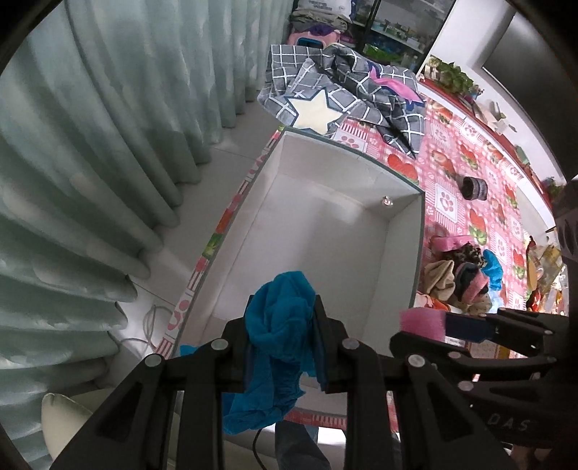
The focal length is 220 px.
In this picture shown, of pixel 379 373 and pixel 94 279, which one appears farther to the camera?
pixel 94 279

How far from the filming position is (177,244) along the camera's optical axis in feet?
2.751

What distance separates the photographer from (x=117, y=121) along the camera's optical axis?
362mm

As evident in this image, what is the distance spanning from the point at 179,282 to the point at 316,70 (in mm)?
838

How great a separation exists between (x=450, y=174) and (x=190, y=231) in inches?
36.07

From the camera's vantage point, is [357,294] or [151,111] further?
[151,111]

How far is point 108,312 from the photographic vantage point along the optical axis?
60.8cm

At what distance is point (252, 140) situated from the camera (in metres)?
1.040

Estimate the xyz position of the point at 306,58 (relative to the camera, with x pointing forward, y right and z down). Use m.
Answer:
(0.373, 0.053, -0.431)

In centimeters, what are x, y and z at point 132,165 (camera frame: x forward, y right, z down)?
(47.6, -41.6, -22.3)

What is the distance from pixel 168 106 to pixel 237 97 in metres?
0.548

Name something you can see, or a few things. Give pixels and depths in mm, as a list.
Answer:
- open white box (314, 235): 304 mm
- crumpled blue cloth (280, 325): 87 mm
- star (315, 112): 361 mm

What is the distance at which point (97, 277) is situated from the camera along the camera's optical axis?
495 millimetres

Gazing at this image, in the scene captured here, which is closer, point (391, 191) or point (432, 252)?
point (391, 191)

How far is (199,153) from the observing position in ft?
2.839

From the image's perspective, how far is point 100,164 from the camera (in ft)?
1.225

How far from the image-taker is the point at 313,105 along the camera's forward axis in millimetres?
354

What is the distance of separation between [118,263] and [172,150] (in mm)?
431
